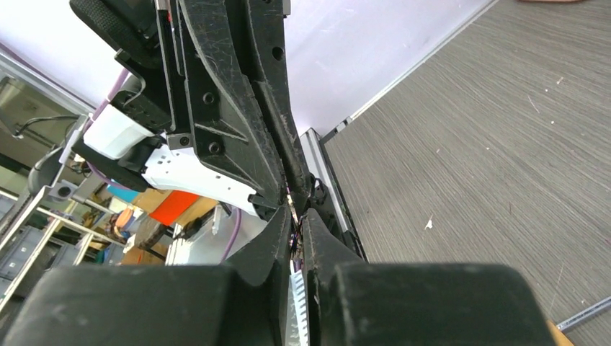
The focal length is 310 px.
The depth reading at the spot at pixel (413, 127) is 530 millimeters.
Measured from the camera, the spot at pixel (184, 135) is 193 millimeters away.
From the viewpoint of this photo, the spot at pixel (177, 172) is 484 millimeters away.
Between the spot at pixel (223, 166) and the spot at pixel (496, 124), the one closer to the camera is the spot at pixel (223, 166).
